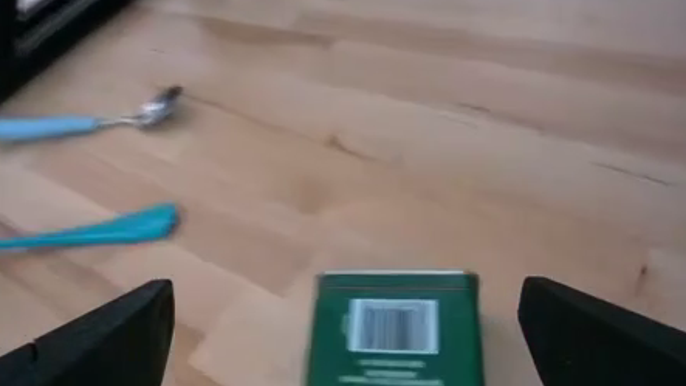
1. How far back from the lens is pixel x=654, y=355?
~0.074 meters
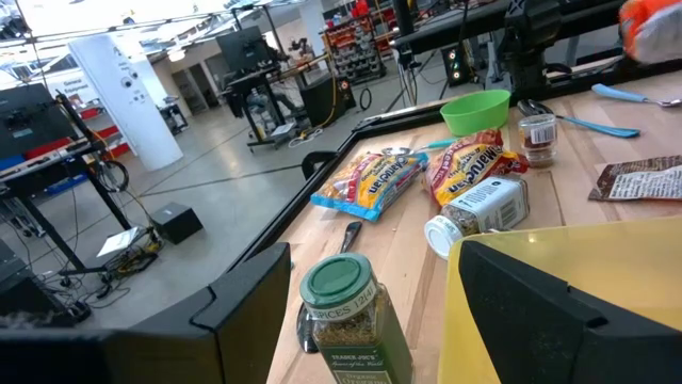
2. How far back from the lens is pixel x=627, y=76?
~0.576 meters
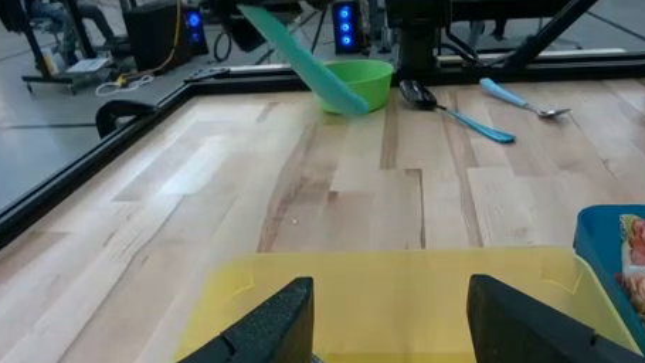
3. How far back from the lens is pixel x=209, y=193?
~0.467 meters
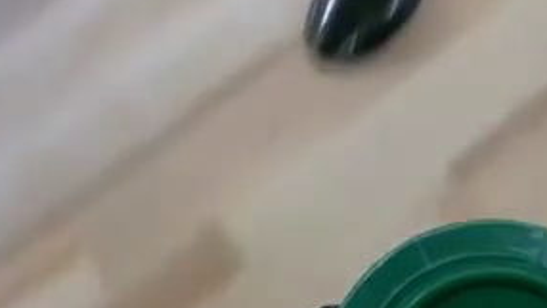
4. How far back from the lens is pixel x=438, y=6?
~0.304 meters
